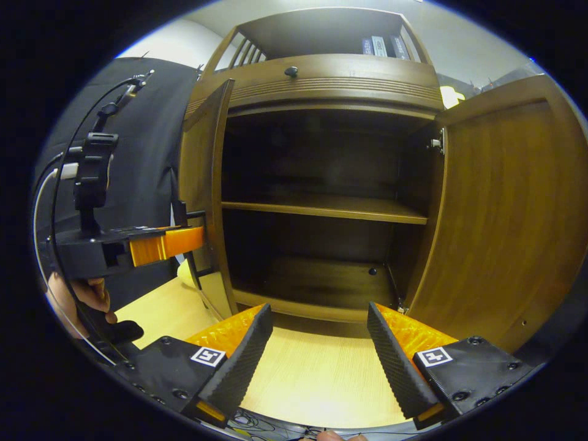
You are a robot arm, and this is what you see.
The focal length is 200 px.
A string stretched from the cabinet seen at (320, 79) to the surface at (411, 183) would measure 34.8 cm.
The cabinet seen at (320, 79) sits 26.9 cm from the camera.
Going straight from the surface at (405, 241) to the surface at (451, 139) covers 32.5 cm.
The surface at (411, 183) lies at roughly 41.6 cm from the camera.
The distance between the camera and the surface at (451, 139) comes out to 20.2 cm.
